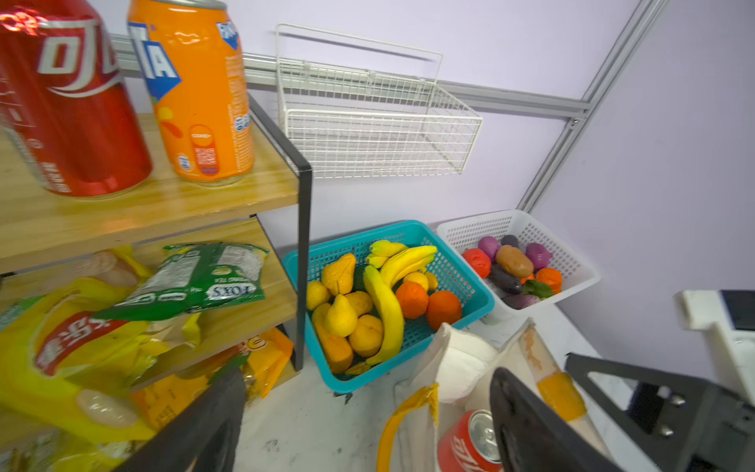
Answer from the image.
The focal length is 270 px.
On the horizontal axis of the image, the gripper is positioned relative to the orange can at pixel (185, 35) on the right.
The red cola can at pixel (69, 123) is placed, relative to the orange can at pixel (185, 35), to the left in this shot.
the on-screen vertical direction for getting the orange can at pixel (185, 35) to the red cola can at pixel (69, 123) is down
